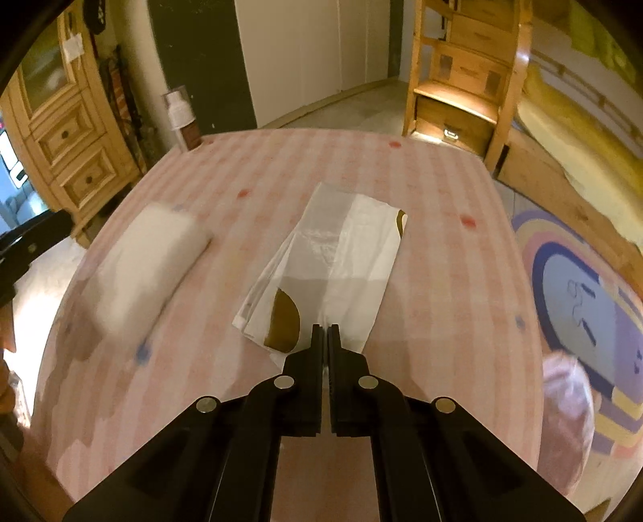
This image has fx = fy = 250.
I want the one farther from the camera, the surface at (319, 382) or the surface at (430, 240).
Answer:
surface at (430, 240)
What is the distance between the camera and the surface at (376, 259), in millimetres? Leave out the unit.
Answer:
148
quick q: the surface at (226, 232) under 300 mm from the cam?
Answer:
yes
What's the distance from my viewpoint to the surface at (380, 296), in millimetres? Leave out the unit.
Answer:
139
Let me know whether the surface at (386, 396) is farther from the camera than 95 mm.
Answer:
no
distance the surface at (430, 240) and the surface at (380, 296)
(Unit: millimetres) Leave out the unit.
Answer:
63
